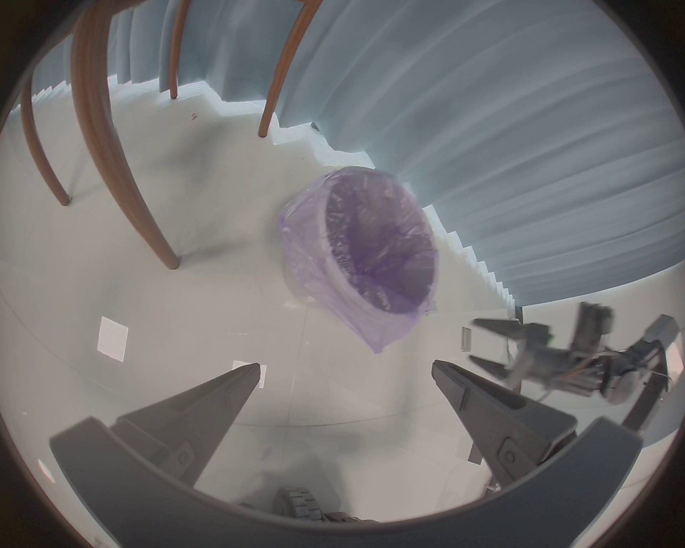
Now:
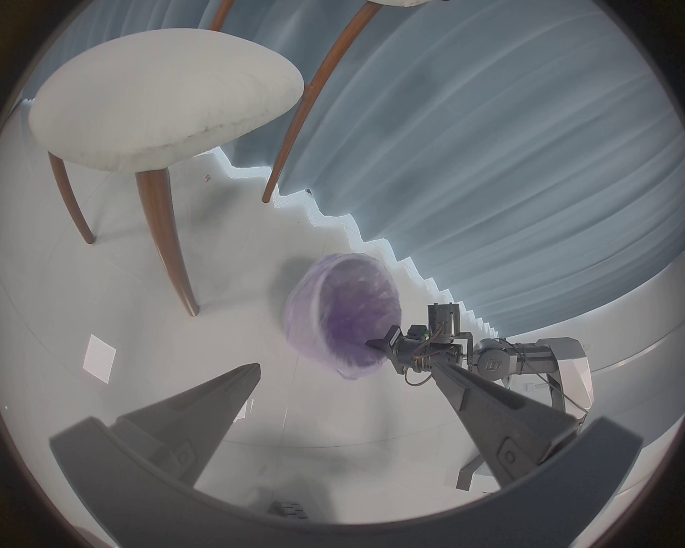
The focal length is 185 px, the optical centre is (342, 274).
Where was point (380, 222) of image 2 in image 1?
[398, 160]
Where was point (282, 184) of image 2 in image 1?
[281, 114]
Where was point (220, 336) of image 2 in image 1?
[207, 293]
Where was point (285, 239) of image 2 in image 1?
[287, 176]
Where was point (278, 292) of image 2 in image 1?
[279, 236]
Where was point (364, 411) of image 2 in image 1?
[384, 379]
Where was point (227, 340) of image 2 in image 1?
[216, 297]
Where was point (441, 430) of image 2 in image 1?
hidden
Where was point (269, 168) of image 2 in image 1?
[265, 98]
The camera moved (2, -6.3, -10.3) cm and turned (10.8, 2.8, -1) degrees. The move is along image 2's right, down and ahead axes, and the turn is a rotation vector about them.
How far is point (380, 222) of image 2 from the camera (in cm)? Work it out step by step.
Match in image 1: (398, 160)
Lens distortion: too large to triangulate
Depth ≈ 73.0 cm
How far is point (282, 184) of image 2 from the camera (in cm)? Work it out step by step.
Match in image 1: (281, 114)
Lens distortion: too large to triangulate
Depth ≈ 56.4 cm
